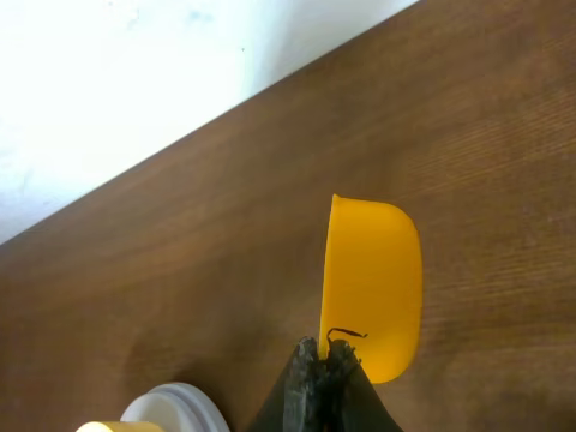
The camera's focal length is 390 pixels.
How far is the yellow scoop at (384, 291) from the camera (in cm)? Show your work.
Real size ≈ 3.0 cm
Endpoints: (323, 286), (421, 294)
Size in pixels = √((421 - 323)² + (294 - 286)²) = 98 px
Depth = focal length · real size / size in pixels = 390 · 3.0 / 98 = 11.9 cm
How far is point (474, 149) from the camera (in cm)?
25.1
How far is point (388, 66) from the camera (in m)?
0.30
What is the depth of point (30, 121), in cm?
37.8
